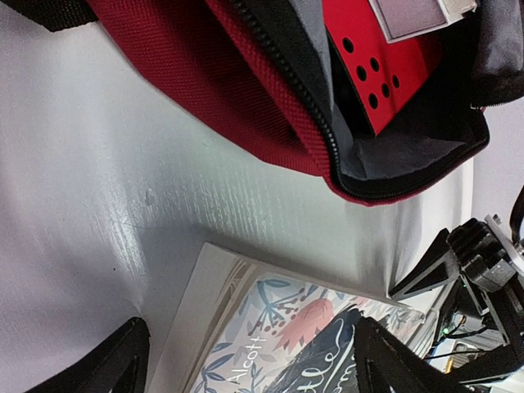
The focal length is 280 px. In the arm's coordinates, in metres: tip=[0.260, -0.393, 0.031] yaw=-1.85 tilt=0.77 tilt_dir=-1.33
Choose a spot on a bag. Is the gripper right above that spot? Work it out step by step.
Bag: at (272, 94)
Where the gripper would land: (215, 304)
Error right in the picture ≈ -0.014 m (measured in the arm's xy plane; from this camera angle, the point appears right of the landing spot)
Error up in the picture ≈ 0.076 m
Picture right, in the arm's axes = (cos(yaw), sin(yaw)) = (cos(-1.85), sin(-1.85)) = (-0.276, -0.961)
Picture up, in the arm's axes = (-sin(yaw), cos(yaw)) = (0.961, -0.276)
Move = error right * picture right + error up * picture up = -0.014 * (-0.276, -0.961) + 0.076 * (0.961, -0.276) = (0.077, -0.008) m
New position = tip + move = (0.260, -0.393) + (0.077, -0.008) = (0.337, -0.401) m
Length of the move = sqrt(0.077^2 + (-0.008)^2) = 0.077 m
Lined up (within 0.02 m)? 0.077 >= 0.02, so no
